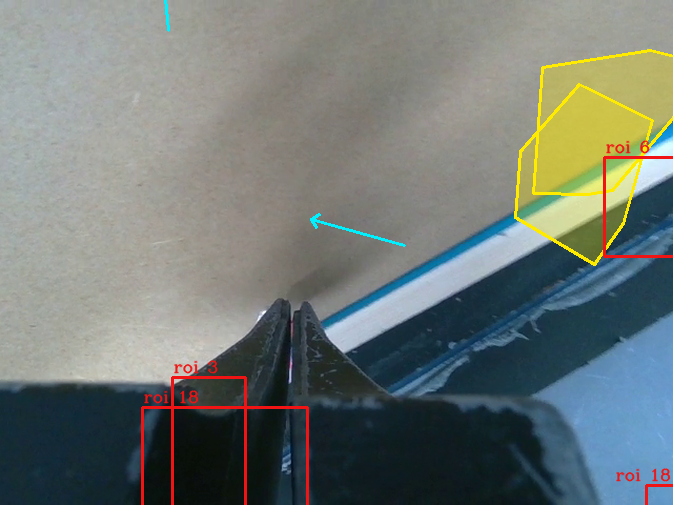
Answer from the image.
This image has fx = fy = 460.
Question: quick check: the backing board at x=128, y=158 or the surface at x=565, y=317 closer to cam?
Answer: The backing board at x=128, y=158.

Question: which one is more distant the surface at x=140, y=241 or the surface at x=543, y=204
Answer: The surface at x=543, y=204.

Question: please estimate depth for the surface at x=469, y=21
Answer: ~146 mm.

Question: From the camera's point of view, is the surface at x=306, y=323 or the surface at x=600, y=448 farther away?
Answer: The surface at x=600, y=448.

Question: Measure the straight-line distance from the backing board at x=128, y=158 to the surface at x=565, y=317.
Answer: ~195 mm.

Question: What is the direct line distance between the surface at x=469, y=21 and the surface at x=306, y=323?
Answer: ~108 mm.

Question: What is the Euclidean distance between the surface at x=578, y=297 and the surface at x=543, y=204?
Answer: ~53 mm.

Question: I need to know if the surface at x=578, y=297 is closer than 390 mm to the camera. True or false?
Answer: True.

